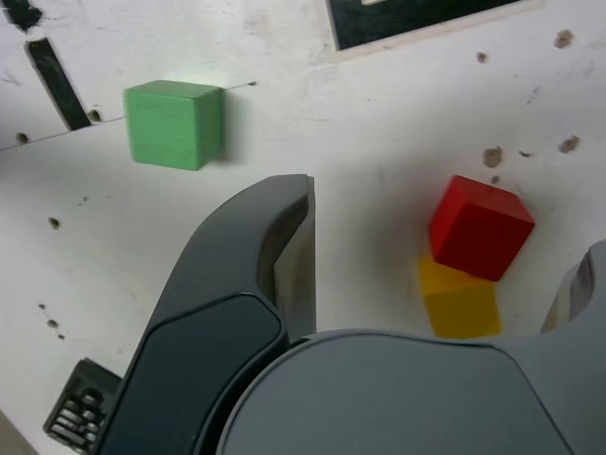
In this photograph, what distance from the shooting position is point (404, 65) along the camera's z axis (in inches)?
8.10

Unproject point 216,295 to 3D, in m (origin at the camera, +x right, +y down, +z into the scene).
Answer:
(-0.017, 0.014, 0.077)

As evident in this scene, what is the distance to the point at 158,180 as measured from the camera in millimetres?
267

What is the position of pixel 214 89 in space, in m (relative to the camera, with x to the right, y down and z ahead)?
(-0.051, -0.078, 0.218)

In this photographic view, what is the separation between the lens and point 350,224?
25.5 centimetres

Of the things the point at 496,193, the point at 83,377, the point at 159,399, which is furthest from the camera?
the point at 83,377

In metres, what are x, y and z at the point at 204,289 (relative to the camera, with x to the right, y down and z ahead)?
(-0.020, 0.013, 0.079)

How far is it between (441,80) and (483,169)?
2.24 inches

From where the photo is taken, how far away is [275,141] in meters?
0.239

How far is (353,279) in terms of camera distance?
0.275 meters

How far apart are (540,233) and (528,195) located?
0.091 ft

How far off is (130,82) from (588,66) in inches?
9.97

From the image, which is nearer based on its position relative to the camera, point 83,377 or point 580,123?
point 580,123

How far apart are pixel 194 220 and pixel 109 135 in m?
0.080

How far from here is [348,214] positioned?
252 mm

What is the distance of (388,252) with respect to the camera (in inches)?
10.23

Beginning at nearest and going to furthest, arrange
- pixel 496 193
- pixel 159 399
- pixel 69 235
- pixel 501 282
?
pixel 159 399, pixel 496 193, pixel 501 282, pixel 69 235

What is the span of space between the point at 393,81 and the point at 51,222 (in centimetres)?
27.7

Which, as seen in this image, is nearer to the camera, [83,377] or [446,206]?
[446,206]

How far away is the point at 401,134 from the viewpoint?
0.223 m

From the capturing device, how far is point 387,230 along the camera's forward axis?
0.829ft

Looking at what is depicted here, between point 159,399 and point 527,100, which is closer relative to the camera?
point 159,399

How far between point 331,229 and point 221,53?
5.00 inches
